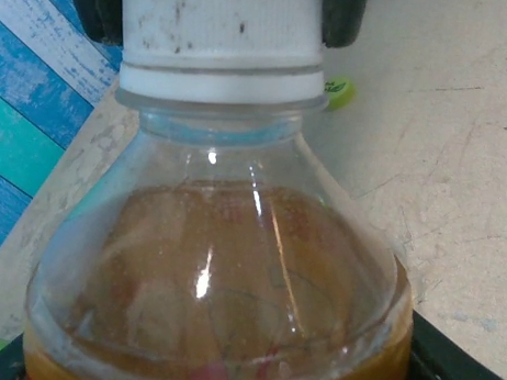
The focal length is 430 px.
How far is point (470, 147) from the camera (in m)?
0.267
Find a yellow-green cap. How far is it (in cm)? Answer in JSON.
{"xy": [339, 92], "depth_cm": 36.1}
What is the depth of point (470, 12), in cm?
34.8
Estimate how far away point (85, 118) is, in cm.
73.1
